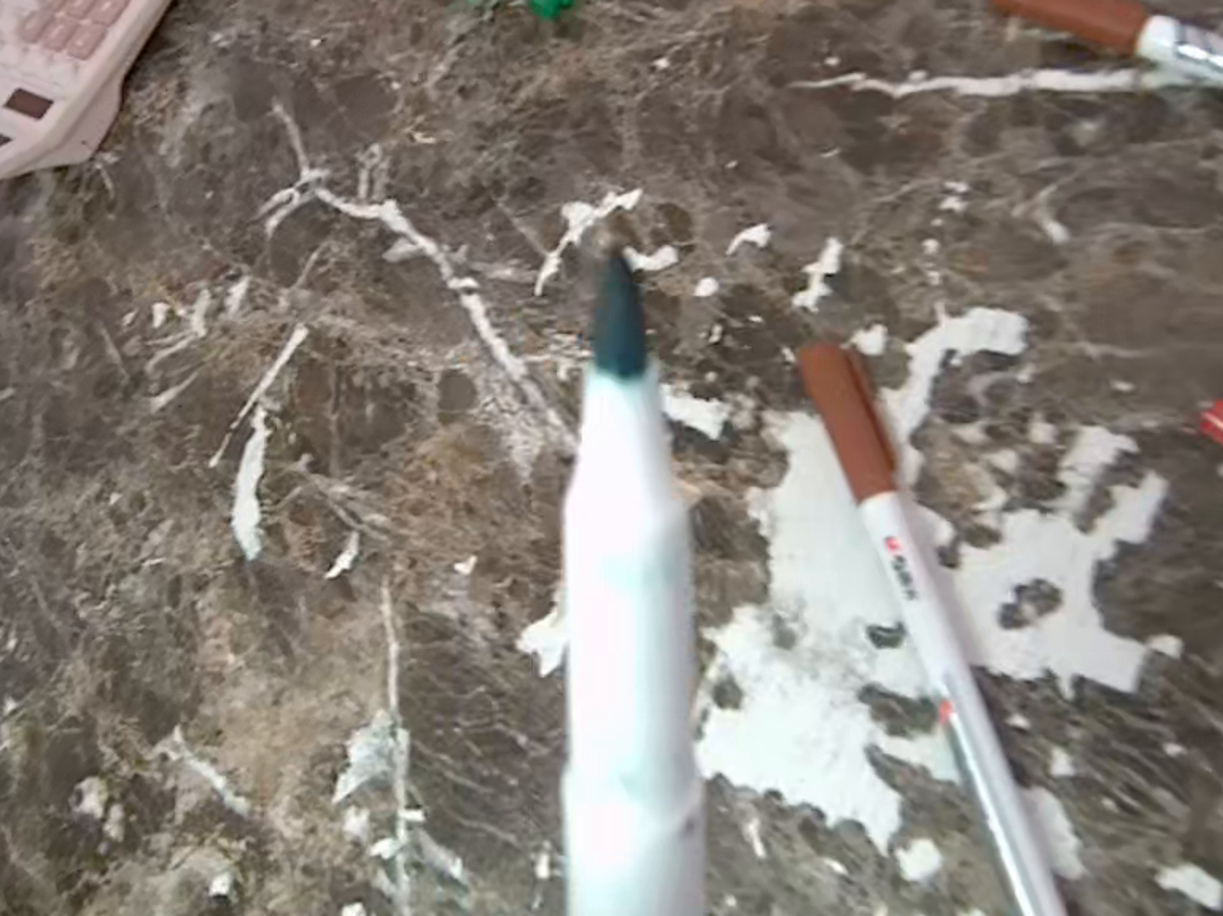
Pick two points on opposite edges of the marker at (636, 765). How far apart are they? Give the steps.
Physical size ≈ 1.0 cm
Edge pixels: (566, 768), (695, 764)
Size in the image = √((695 − 566)² + (768 − 764)²) = 129 px
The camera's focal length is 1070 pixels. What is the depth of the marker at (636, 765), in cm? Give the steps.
Distance = focal length × physical size / size in the image = 1070 × 1.0 / 129 = 8.3 cm
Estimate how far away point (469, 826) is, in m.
0.288
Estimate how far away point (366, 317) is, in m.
0.366
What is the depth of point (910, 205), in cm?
29.1
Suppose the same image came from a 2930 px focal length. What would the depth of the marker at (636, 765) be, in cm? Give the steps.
Distance = focal length × physical size / size in the image = 2930 × 1.0 / 129 = 22.7 cm
